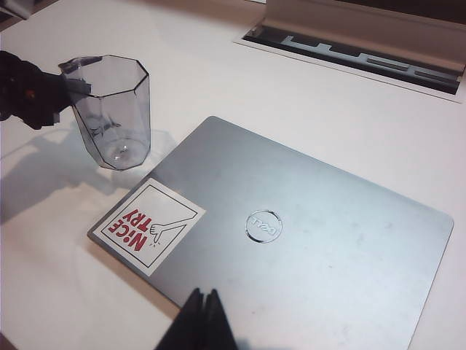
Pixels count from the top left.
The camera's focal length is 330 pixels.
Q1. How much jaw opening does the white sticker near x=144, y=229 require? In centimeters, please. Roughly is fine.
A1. 9 cm

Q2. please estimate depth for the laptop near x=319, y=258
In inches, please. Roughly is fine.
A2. 13 in

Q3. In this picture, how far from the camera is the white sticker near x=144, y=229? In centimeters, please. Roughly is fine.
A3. 37 cm

